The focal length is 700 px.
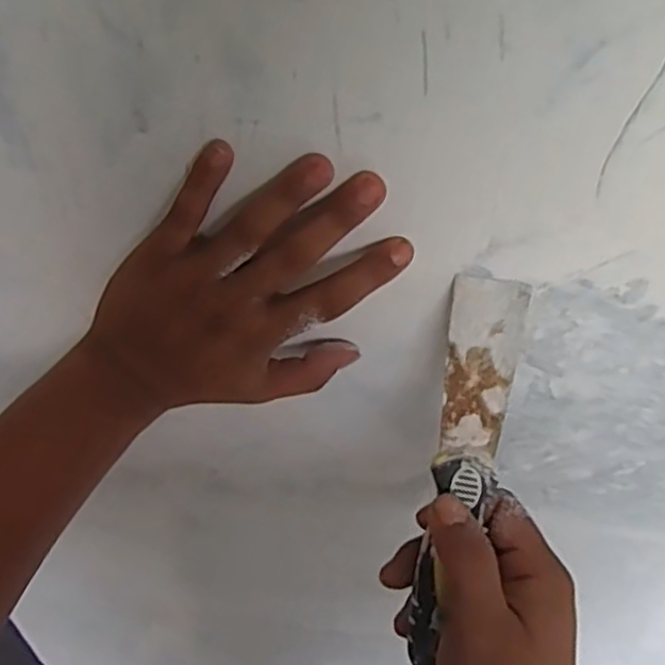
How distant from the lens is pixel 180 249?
0.334 metres

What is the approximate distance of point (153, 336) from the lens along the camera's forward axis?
34.4 cm

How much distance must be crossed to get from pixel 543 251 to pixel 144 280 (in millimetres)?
195

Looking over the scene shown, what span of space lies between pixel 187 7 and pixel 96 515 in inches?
16.92

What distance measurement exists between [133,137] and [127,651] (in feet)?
1.987

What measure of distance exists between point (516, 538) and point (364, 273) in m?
0.147

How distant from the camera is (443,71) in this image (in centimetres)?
28.4

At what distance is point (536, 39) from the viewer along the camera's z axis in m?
0.272

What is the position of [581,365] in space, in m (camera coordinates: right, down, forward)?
(0.135, 0.017, 0.399)

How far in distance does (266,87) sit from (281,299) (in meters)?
0.103

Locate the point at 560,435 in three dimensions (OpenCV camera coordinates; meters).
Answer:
(0.135, 0.061, 0.442)

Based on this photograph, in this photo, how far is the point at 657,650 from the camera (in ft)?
2.086

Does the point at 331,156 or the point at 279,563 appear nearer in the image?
the point at 331,156

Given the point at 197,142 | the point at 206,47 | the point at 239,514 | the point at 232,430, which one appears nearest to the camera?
the point at 206,47

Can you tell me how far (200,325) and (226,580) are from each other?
353 mm

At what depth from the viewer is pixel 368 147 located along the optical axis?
12.28 inches

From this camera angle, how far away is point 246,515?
53.8 cm

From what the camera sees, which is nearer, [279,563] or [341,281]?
[341,281]

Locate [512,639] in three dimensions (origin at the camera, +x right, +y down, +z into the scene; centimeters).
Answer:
(7.6, 13.0, 31.9)

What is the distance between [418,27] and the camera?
0.272 m

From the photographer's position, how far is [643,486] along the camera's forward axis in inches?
18.62

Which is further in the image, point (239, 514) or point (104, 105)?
point (239, 514)

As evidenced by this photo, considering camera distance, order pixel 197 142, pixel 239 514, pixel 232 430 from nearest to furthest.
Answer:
pixel 197 142 < pixel 232 430 < pixel 239 514
